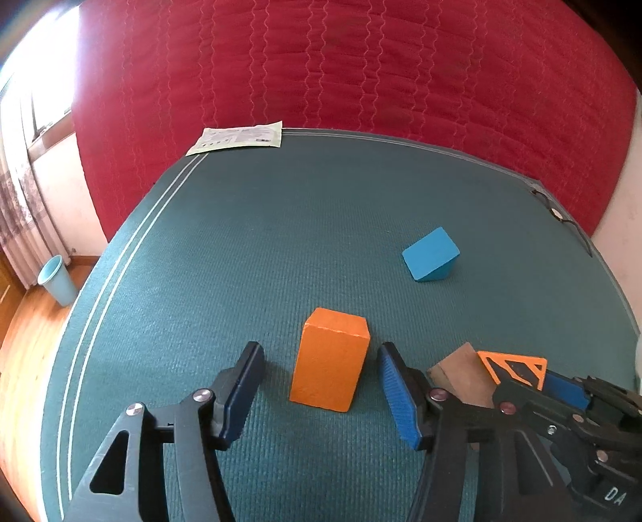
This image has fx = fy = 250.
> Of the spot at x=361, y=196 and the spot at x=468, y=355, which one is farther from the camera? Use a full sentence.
Of the spot at x=468, y=355 and the spot at x=361, y=196, the more distant from the viewpoint is the spot at x=361, y=196.
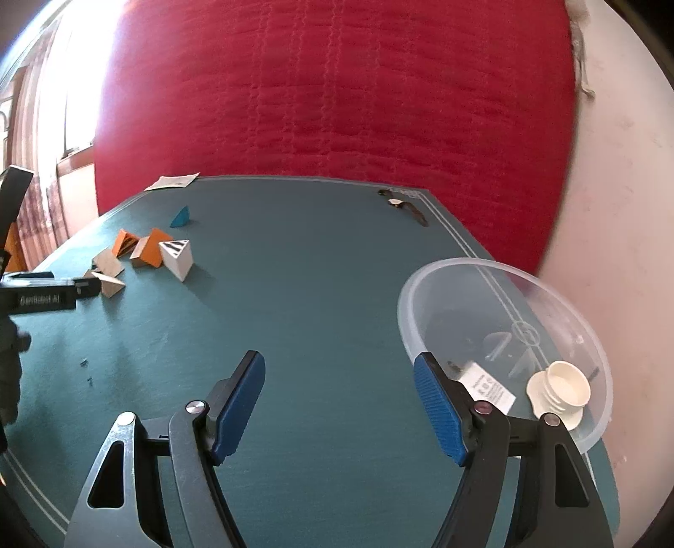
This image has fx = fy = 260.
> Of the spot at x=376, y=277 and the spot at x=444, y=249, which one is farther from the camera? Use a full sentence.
Of the spot at x=444, y=249 and the spot at x=376, y=277, the more distant from the viewpoint is the spot at x=444, y=249.
